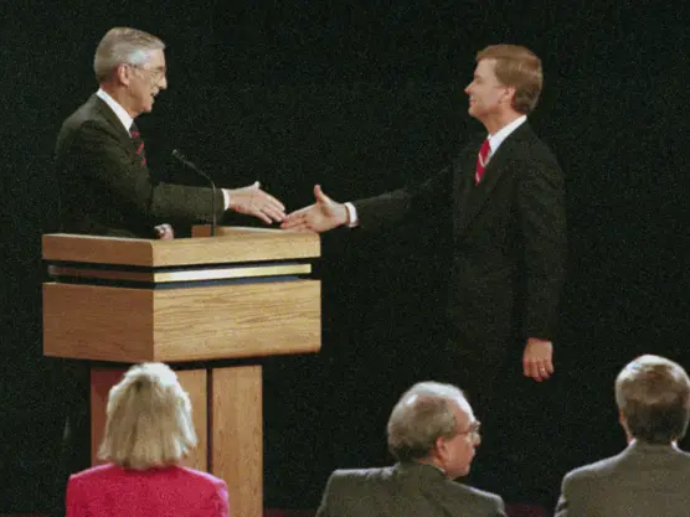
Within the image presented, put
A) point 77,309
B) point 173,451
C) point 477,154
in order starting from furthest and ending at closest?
point 477,154 → point 77,309 → point 173,451

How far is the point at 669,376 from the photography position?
7025 mm

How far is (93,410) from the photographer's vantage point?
8811 millimetres

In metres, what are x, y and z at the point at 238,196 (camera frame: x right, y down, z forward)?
(-0.31, -0.18, 9.59)

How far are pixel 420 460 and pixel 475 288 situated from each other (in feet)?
11.6

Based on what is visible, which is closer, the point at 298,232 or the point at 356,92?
the point at 298,232

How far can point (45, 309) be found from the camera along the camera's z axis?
8.90m

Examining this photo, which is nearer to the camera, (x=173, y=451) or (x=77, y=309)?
(x=173, y=451)

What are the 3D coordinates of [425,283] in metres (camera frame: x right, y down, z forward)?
(0.28, 0.09, 11.55)

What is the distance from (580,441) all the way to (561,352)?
0.33 m

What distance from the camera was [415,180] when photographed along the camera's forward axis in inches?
445

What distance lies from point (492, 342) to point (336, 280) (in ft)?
4.82

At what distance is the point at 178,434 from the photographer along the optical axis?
22.6ft

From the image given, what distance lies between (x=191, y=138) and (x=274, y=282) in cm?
255

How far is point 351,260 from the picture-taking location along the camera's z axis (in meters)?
11.6

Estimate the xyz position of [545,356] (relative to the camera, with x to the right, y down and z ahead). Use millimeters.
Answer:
(615, 301, 10056)

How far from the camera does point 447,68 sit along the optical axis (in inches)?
442

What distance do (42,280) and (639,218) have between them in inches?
83.5

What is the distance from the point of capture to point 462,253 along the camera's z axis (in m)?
10.4

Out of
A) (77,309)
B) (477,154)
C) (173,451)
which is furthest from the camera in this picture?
(477,154)

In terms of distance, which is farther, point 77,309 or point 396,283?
point 396,283

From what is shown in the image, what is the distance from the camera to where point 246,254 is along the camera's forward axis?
28.7 feet

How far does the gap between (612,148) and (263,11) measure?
1289 mm
